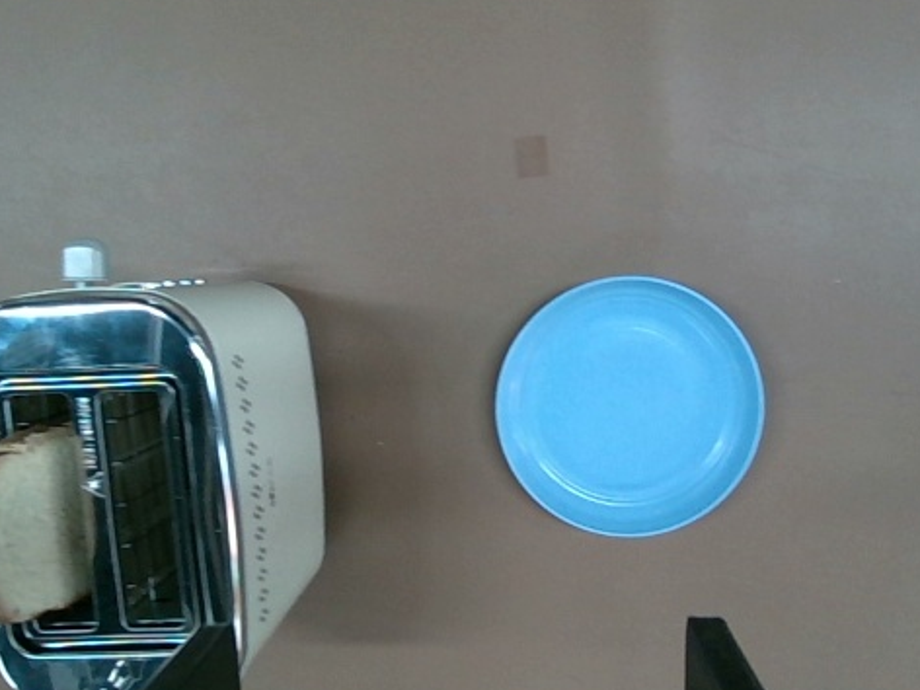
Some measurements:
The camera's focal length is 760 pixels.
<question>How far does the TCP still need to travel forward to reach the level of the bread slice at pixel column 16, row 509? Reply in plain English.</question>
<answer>Measured along the approach axis, the fingertips are short of the bread slice at pixel column 16, row 509 by 23.2 centimeters.</answer>
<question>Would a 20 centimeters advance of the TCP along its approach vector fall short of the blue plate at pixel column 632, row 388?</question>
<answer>Yes</answer>
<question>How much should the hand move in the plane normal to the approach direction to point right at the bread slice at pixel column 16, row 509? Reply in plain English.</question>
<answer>Aligning the claw with the bread slice at pixel column 16, row 509 in the gripper's own frame takes 25.6 centimeters left and 4.2 centimeters down.</answer>
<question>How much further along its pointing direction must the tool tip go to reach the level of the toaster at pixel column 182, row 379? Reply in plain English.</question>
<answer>To be level with the toaster at pixel column 182, row 379, the gripper must still advance 24.9 centimeters.</answer>
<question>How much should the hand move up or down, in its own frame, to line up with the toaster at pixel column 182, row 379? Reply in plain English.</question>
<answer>For the arm to point straight at the toaster at pixel column 182, row 379, its up/down shift in the gripper's own frame is 2.6 centimeters up.</answer>
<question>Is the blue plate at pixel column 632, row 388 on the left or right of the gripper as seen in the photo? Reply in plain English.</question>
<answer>With respect to the fingers, the blue plate at pixel column 632, row 388 is located on the right.</answer>
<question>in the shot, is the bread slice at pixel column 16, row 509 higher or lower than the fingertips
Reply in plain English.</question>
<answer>In the shot, the bread slice at pixel column 16, row 509 appears higher than the fingertips.</answer>
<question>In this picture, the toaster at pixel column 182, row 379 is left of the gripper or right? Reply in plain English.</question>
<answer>To grasp the toaster at pixel column 182, row 379, the jaws have to slide left.</answer>
